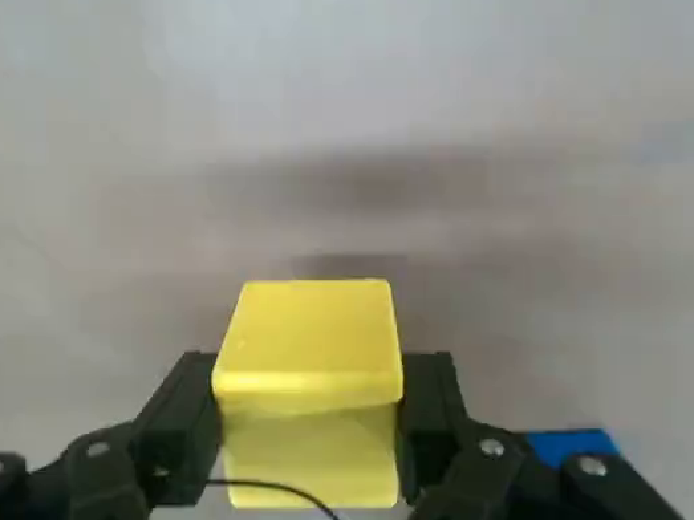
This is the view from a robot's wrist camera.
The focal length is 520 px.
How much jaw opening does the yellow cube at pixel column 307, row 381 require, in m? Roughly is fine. Just about 0.04 m.
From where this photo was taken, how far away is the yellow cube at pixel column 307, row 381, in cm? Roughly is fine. Somewhere near 12 cm.
